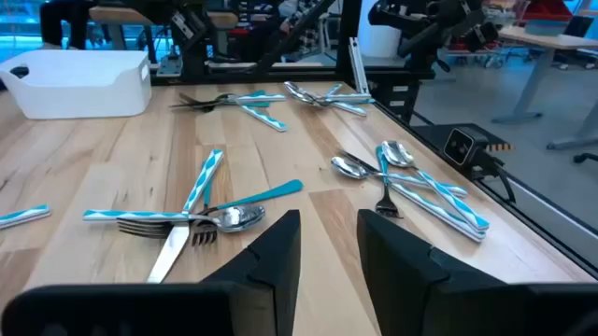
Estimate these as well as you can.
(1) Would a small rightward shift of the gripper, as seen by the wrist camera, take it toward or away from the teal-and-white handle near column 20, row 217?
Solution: away from
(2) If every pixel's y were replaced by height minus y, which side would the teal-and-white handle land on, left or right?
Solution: left
